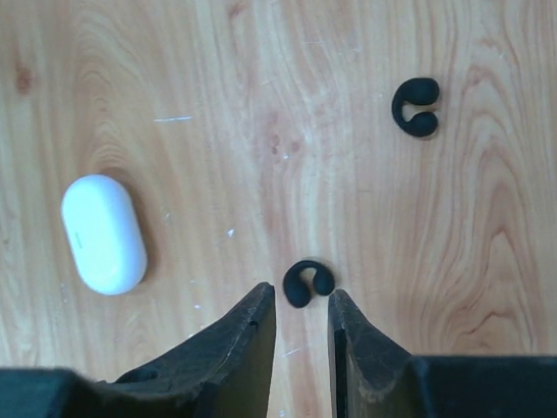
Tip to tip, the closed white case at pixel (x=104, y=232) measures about 66 millimetres.
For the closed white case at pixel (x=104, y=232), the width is 39 millimetres.
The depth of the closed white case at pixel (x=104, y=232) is 232 millimetres.
